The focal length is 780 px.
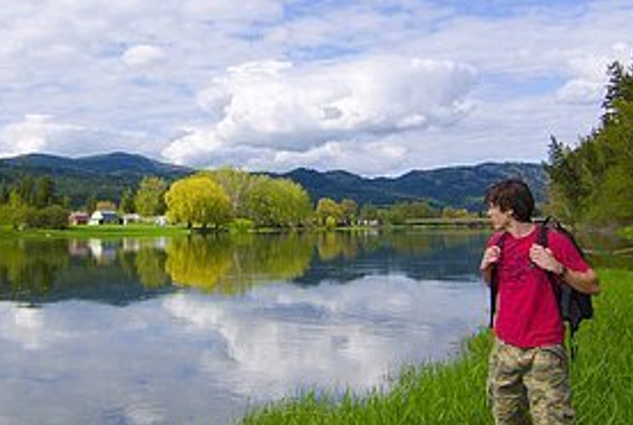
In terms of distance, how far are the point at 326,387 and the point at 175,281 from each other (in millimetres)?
23272

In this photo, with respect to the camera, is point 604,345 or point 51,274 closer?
point 604,345

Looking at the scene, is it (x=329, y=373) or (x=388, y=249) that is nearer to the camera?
(x=329, y=373)

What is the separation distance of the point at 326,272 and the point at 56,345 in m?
24.8

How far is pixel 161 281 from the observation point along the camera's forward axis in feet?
118

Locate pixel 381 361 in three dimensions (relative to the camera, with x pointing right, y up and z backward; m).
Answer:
(1.21, -2.90, -16.03)

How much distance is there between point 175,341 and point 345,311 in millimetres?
7157

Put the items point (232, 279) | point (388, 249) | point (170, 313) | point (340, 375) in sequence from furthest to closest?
point (388, 249)
point (232, 279)
point (170, 313)
point (340, 375)

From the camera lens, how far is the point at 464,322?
860 inches

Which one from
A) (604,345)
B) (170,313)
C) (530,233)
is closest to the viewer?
(530,233)

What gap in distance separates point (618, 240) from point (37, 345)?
45.2 m

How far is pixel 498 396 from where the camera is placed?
6637 millimetres

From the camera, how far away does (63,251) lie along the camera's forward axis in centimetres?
6473

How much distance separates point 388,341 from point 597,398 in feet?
34.7

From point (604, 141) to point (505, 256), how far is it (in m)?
62.5

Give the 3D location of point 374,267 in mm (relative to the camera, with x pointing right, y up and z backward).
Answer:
(3129, -3052, -45728)

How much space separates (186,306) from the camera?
25741 millimetres

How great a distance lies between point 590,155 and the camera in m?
81.1

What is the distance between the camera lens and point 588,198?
81.4 metres

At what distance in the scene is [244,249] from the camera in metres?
71.6

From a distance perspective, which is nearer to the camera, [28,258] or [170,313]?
[170,313]

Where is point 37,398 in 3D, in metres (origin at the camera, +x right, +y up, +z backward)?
(-4.62, -3.09, -12.70)

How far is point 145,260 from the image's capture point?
173ft
